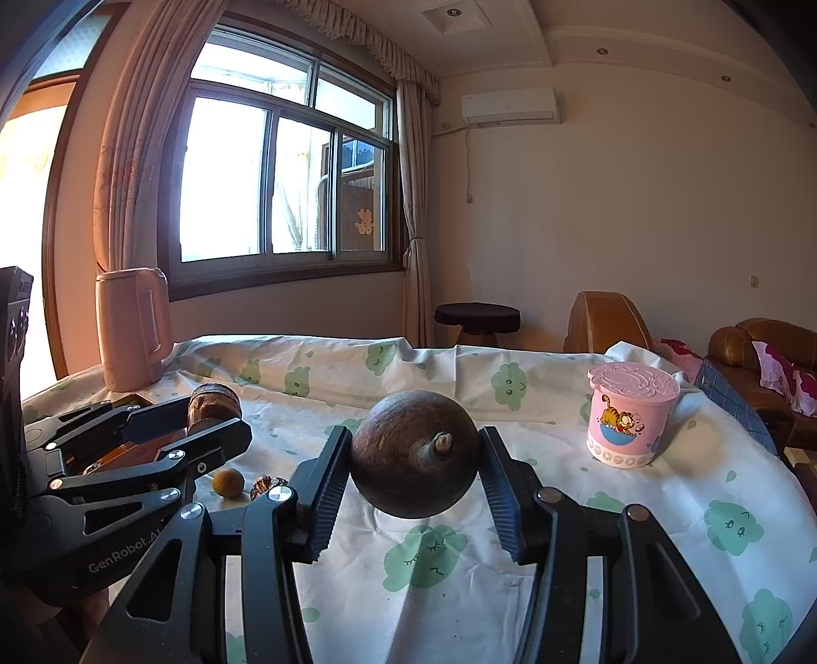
Estimate depth: the round brown fruit at (413, 452). Answer: 93 millimetres.
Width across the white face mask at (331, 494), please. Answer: No white face mask visible.
